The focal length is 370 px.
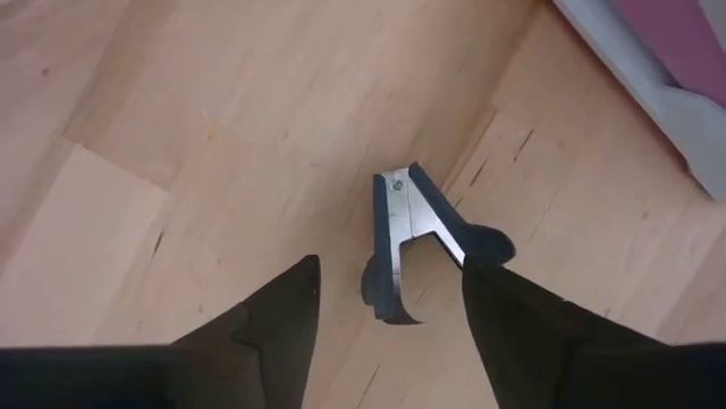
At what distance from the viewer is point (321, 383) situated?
149mm

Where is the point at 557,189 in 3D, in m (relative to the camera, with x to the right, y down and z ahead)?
(0.081, -0.007, 0.149)

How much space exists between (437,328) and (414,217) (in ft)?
0.169

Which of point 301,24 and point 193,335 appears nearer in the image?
point 193,335

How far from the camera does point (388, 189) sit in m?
0.134

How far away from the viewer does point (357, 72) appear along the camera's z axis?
5.63 inches

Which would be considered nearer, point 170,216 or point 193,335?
point 193,335

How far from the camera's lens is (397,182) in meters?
0.135

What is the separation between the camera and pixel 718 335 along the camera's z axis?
0.156 meters

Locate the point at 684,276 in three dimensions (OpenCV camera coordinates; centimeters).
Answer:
(13.8, 2.9, 15.4)

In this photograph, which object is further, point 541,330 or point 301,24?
point 301,24

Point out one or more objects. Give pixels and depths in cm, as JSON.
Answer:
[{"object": "dark staple remover", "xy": [398, 217], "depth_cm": 13.1}]

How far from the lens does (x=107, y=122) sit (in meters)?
0.140

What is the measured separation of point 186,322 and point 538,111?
16.4 centimetres

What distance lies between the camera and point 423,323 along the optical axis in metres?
0.150

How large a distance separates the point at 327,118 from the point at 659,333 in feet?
0.545

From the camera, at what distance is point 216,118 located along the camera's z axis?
142 millimetres

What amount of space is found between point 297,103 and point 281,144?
1.7 cm
